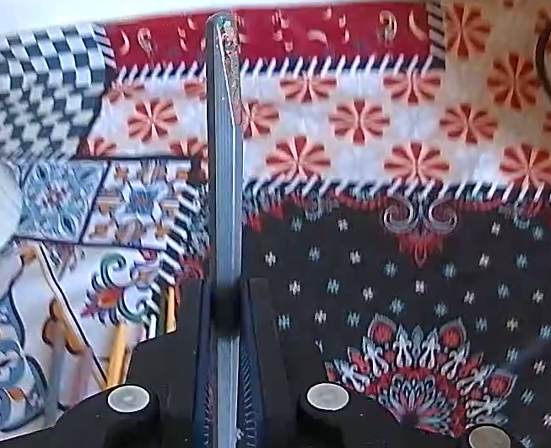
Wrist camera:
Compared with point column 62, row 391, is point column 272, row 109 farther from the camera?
Yep

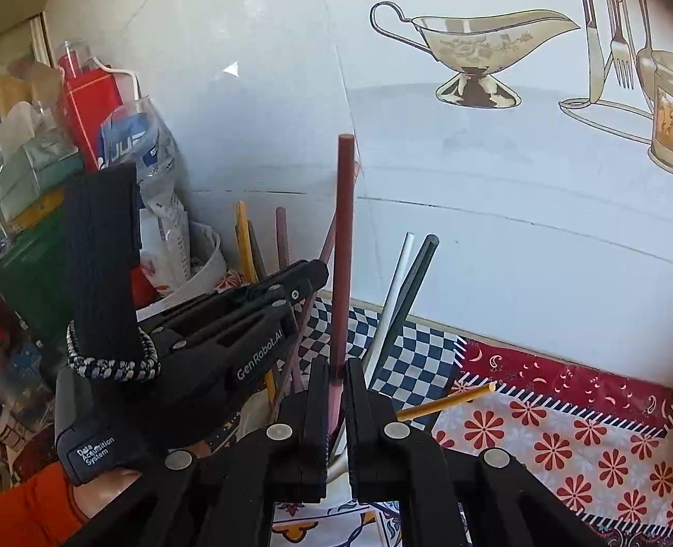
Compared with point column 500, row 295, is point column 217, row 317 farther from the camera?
Nope

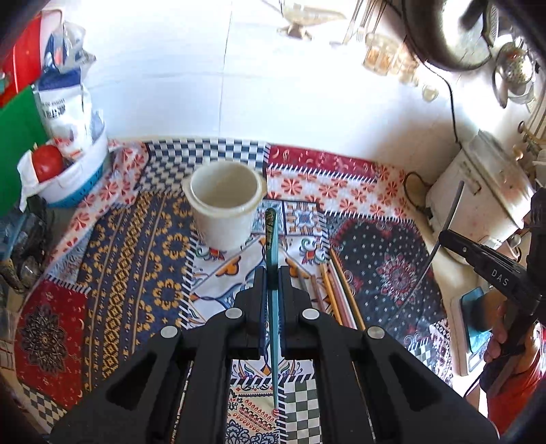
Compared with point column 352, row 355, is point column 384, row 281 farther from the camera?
Yep

